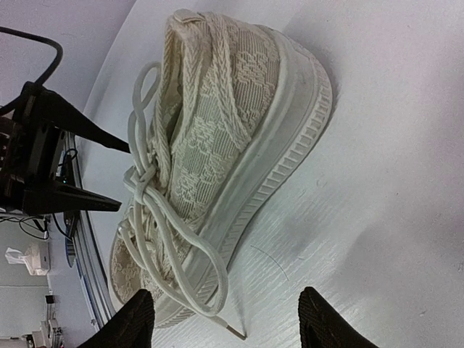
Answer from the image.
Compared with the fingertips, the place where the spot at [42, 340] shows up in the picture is lower.
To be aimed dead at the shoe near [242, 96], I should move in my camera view up.
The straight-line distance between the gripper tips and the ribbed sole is 97 mm.
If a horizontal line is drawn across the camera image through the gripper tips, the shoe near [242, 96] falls above it.
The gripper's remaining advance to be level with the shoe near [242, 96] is 43 mm.
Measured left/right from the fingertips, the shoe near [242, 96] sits 4 mm to the right.
